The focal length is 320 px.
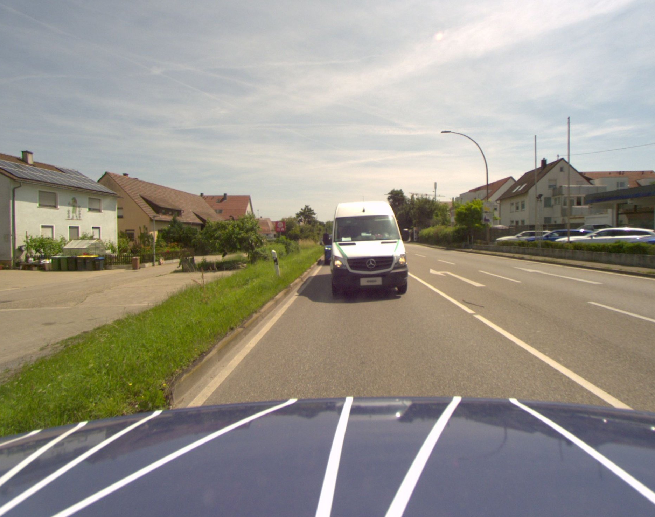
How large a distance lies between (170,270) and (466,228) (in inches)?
1007

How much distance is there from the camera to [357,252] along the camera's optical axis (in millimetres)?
7824

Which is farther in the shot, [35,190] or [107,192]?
[107,192]

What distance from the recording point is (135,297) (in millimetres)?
12872

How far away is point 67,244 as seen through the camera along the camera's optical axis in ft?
92.8

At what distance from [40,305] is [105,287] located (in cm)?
431

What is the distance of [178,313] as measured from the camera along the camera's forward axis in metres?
8.58

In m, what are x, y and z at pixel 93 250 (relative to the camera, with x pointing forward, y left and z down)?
(27.06, 18.57, -0.75)

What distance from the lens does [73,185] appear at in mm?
29598

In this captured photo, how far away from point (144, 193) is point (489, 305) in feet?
157

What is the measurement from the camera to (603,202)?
23.3 metres

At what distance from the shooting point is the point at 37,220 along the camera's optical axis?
26.7 metres

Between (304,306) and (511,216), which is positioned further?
(511,216)

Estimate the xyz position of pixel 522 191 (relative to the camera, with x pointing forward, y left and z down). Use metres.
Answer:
(44.72, -29.05, -9.96)

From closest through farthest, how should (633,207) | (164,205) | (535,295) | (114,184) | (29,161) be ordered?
(535,295), (633,207), (29,161), (114,184), (164,205)

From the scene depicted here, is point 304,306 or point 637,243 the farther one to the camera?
point 637,243

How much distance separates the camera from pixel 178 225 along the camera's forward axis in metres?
40.7

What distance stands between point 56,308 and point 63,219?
22606mm

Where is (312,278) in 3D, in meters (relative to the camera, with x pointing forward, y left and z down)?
(12.66, 0.53, 0.77)

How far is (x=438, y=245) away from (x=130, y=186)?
39.7m

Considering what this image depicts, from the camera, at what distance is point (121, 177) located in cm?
4236

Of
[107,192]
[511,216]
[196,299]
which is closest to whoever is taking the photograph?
[196,299]

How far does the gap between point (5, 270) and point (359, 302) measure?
2923 cm
